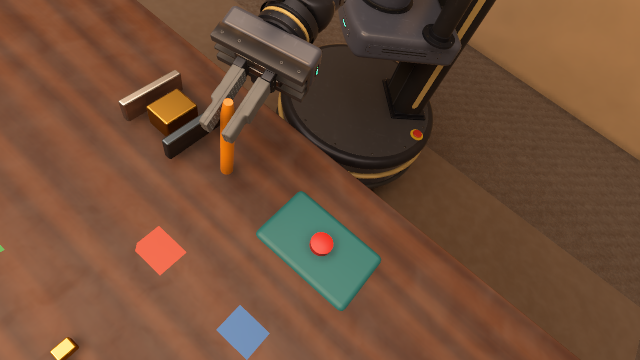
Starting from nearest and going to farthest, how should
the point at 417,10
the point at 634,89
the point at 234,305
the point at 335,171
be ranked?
the point at 234,305 → the point at 335,171 → the point at 417,10 → the point at 634,89

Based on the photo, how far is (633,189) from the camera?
1.831 m

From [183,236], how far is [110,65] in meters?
0.284

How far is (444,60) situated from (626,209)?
137.4 centimetres

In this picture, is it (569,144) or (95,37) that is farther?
(569,144)

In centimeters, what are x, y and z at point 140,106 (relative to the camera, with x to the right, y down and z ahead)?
(-23.4, -9.6, 49.5)

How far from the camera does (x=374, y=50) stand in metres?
0.978

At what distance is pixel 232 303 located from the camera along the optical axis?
16.19 inches

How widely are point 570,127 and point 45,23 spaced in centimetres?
220.9

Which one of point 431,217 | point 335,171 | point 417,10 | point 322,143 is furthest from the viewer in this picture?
point 431,217

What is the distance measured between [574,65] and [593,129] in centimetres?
37.3

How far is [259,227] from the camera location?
46.2cm

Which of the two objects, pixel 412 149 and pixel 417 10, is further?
pixel 412 149

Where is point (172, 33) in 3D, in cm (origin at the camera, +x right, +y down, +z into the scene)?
(-23.0, -22.9, 59.3)

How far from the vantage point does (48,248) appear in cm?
40.0

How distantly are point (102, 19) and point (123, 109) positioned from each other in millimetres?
202

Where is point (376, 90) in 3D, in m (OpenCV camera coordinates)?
(0.213, -0.337, 1.428)

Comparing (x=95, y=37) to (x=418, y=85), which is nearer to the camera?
(x=95, y=37)

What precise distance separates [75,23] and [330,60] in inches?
39.68

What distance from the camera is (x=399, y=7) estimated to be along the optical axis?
100.3 centimetres

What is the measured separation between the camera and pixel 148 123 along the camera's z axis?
1.648 ft

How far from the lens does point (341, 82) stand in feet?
4.627

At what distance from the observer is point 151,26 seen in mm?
591
